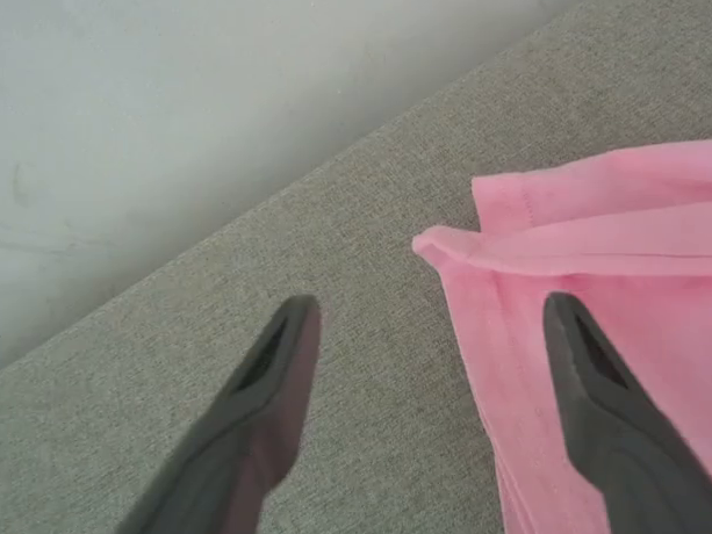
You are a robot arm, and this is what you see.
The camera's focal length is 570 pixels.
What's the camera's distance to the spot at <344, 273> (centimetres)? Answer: Close to 23.3 cm.
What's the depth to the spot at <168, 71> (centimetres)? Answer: 27.6 cm from the camera.
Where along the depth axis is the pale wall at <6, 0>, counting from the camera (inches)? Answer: Around 8.7 in.
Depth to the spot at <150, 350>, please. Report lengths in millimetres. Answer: About 252 mm.
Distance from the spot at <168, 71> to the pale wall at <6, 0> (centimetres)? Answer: Roughly 6.9 cm in a straight line.
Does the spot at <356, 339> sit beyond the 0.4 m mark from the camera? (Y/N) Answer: N
